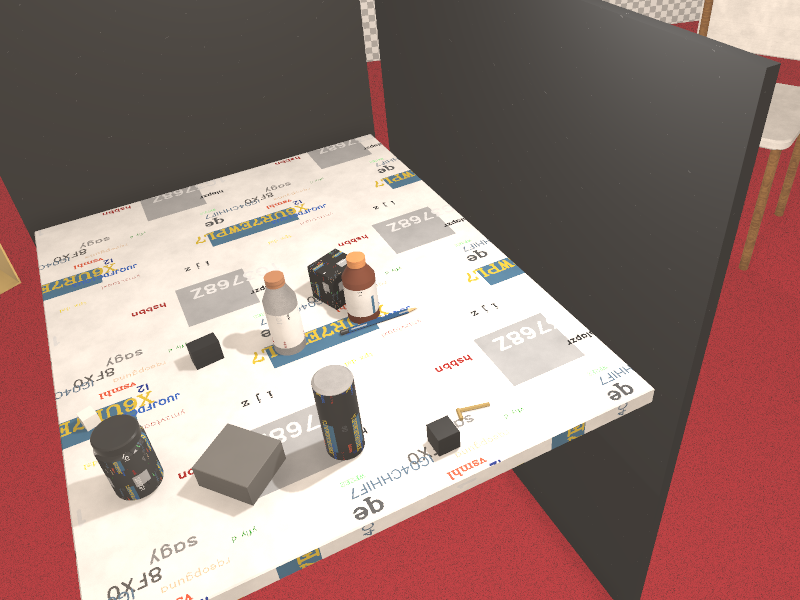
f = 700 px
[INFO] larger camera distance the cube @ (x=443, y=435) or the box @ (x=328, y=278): the box
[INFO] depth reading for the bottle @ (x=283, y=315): 41.4 inches
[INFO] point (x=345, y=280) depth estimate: 43.4 inches
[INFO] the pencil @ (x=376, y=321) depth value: 44.8 inches
